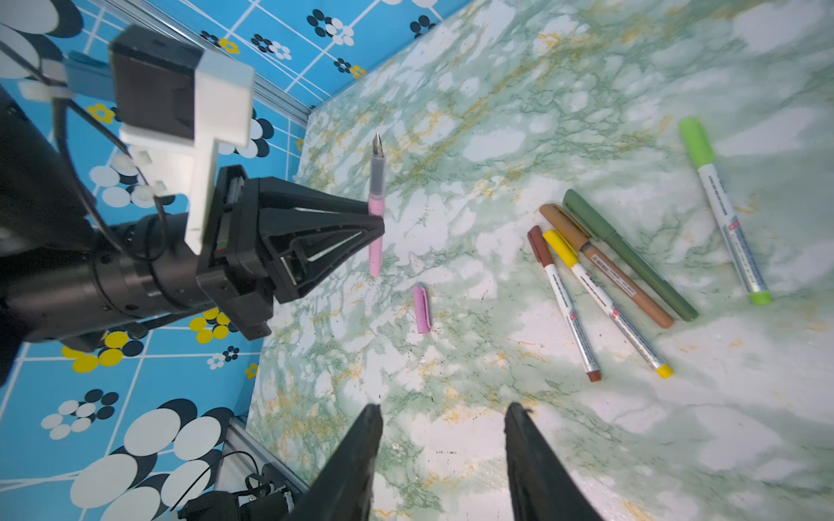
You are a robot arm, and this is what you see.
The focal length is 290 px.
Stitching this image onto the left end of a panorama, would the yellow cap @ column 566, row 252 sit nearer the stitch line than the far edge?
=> yes
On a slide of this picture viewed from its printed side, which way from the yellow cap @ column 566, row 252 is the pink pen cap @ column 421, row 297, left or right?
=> left
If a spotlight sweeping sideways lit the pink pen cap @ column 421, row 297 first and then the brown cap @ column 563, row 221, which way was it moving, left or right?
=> right
